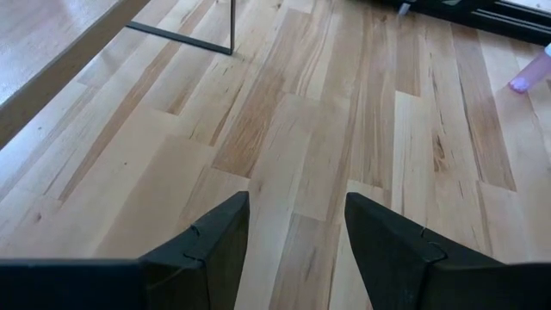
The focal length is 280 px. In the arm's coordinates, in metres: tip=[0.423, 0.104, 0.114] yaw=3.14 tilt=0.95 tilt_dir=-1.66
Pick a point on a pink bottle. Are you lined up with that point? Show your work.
Pink bottle: pixel (536, 70)
Spot straight below the gripper: (272, 275)
Offset right in the picture ≈ 0.331 m
Offset up in the picture ≈ 0.242 m
Picture right, in the arm's axes = (cos(yaw), sin(yaw)) = (cos(3.14), sin(3.14)) = (-1.000, 0.002)
Picture up, in the arm's axes = (-sin(yaw), cos(yaw)) = (-0.002, -1.000)
Move = offset right * picture right + offset up * picture up = 0.331 * (-1.000, 0.002) + 0.242 * (-0.002, -1.000) = (-0.331, -0.241) m
New position = tip + move = (0.423, 0.104) + (-0.331, -0.241) = (0.092, -0.137) m
Length of the move = sqrt((-0.331)^2 + (-0.241)^2) = 0.409 m
Lined up (within 0.02 m)? 0.409 >= 0.02, so no
